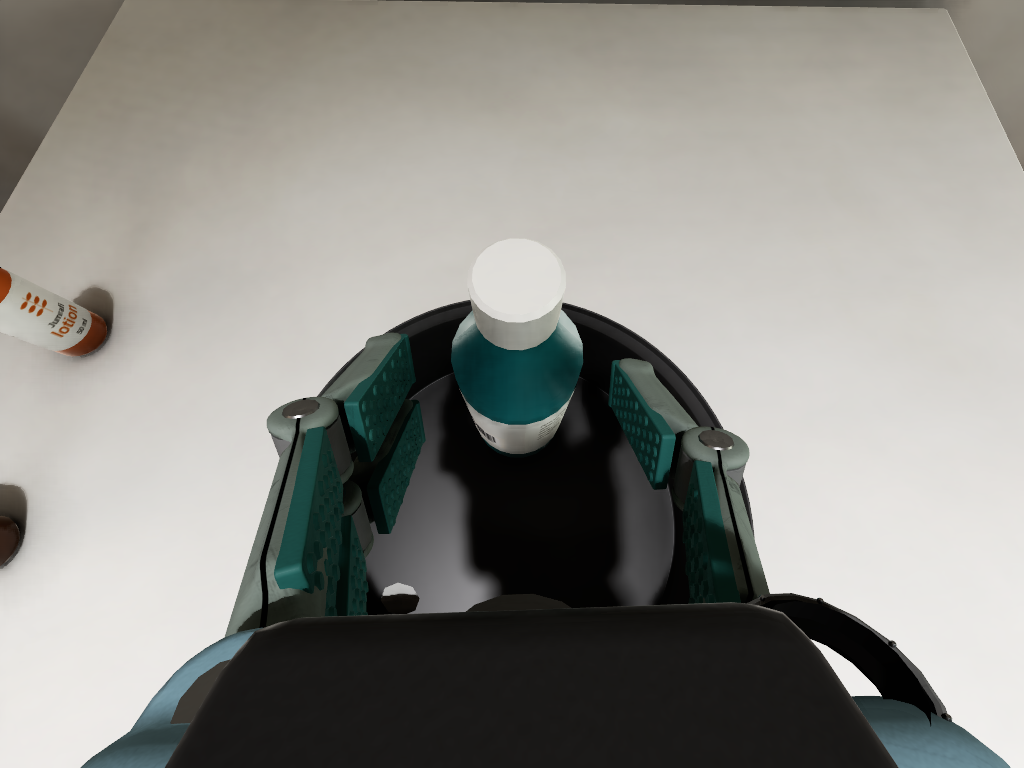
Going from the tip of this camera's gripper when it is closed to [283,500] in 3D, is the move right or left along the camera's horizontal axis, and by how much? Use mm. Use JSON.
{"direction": "left", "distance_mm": 38}

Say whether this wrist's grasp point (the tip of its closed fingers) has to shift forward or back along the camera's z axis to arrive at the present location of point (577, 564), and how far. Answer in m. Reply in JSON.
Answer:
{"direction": "forward", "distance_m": 0.099}

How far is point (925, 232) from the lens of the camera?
0.305 meters

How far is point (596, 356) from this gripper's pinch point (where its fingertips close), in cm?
11.3

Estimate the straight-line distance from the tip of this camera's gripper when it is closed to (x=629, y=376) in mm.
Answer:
39

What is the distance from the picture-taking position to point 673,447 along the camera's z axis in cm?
10.1

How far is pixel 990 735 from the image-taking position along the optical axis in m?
0.204

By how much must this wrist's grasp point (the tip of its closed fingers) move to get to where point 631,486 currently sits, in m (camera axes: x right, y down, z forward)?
(0.073, 0.056, 0.113)

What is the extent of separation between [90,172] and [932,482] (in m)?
0.671

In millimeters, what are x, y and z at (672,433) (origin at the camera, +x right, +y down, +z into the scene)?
(41, 13, 100)

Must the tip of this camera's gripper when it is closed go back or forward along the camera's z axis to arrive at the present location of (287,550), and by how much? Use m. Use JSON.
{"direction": "back", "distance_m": 0.076}

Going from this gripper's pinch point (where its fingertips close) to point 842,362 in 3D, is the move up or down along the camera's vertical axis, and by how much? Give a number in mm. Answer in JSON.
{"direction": "up", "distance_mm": 22}

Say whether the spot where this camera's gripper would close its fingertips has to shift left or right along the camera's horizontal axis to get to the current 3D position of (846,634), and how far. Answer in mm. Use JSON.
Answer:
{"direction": "right", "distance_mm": 35}

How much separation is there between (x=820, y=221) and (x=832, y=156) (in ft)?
0.235

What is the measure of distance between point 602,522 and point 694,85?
15.44 inches

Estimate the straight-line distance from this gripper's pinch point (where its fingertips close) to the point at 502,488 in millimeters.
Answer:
127

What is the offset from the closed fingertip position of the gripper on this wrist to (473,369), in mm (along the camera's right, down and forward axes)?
(-14, -13, 8)

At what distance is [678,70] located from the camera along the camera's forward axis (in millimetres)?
368

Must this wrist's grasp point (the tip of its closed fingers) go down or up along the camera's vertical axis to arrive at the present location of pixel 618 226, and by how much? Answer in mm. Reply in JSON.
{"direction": "up", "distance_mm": 131}

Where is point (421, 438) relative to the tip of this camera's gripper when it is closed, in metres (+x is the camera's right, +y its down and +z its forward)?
(-0.035, 0.013, 0.016)
